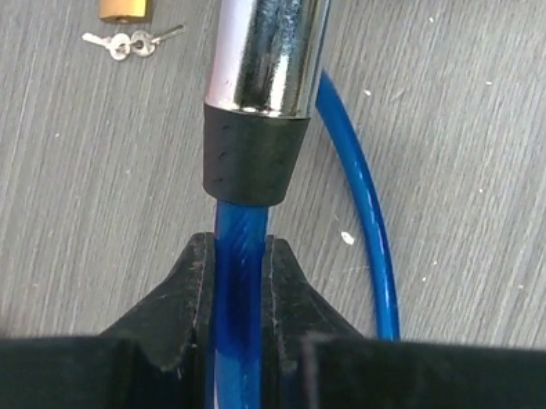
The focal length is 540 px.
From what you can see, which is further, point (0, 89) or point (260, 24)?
point (0, 89)

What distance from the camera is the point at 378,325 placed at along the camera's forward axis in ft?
0.973

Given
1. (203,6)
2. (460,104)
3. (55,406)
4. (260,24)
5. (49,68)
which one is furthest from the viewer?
(49,68)

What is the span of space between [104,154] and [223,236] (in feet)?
0.727

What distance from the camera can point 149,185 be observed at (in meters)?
0.319

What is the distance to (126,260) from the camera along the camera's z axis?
1.066ft

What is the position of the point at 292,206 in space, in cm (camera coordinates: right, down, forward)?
(1.0, 0.1, 30.5)

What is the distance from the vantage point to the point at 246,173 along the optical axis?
11.6 centimetres

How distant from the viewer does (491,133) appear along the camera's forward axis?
0.284 meters

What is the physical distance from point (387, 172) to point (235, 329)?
188 millimetres

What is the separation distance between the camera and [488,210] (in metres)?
0.287

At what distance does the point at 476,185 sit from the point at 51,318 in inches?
10.37

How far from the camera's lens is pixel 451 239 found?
29.1 centimetres

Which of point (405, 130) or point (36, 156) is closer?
point (405, 130)

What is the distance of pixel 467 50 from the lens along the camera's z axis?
284 mm

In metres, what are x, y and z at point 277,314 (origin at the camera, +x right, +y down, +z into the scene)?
(0.001, 0.018, 0.091)

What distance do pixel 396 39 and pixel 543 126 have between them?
0.087m

